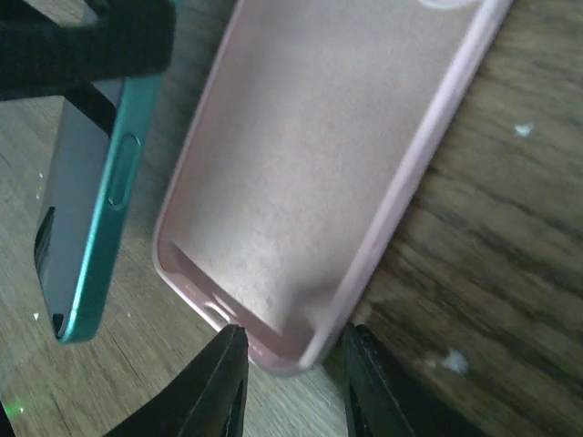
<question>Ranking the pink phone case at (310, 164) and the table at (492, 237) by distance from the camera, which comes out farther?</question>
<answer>The pink phone case.</answer>
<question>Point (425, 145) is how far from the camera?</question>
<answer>0.087 meters.</answer>
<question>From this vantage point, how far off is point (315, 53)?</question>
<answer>0.109 meters.</answer>
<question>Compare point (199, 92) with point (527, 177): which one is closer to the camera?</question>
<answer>Point (527, 177).</answer>
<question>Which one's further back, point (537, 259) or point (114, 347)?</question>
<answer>Point (114, 347).</answer>
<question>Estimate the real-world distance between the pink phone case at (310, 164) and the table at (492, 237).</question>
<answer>0.052 meters.</answer>
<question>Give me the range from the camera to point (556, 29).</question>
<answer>0.079 meters.</answer>
